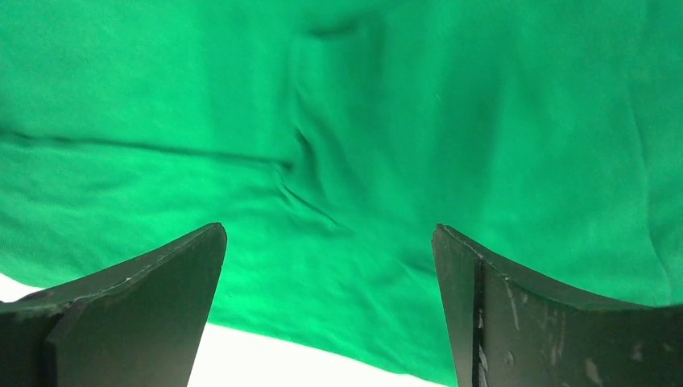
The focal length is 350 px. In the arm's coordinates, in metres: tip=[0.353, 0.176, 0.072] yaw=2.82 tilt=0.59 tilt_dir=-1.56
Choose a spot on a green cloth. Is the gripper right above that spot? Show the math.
Green cloth: pixel (328, 124)
Spot straight below the gripper: (349, 193)
Gap right in the picture ≈ -0.012 m
Gap up in the picture ≈ 0.038 m
Picture right, in the arm's axes = (cos(yaw), sin(yaw)) = (cos(2.82), sin(2.82)) = (-0.949, 0.316)
Picture up, in the arm's axes = (-sin(yaw), cos(yaw)) = (-0.316, -0.949)
Move = gap right × picture right + gap up × picture up = -0.012 × (-0.949, 0.316) + 0.038 × (-0.316, -0.949) = (-0.001, -0.040) m
Target = tip + move = (0.353, 0.176) + (-0.001, -0.040) = (0.352, 0.136) m
Distance to move = √((-0.001)² + (-0.040)²) = 0.040 m
Lined up (within 0.02 m)? 0.040 ≥ 0.02, so no
